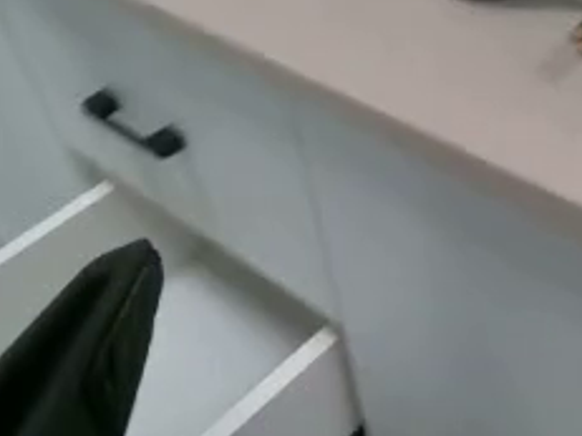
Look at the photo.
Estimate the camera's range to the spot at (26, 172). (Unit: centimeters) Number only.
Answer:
104.6
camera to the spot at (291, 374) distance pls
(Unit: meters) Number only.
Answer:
0.631
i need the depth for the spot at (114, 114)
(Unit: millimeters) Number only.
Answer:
689
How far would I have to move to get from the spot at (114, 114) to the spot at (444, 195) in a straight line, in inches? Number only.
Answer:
14.6
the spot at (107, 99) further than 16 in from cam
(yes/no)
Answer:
Yes.
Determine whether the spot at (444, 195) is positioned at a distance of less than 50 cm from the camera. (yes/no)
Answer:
Yes.
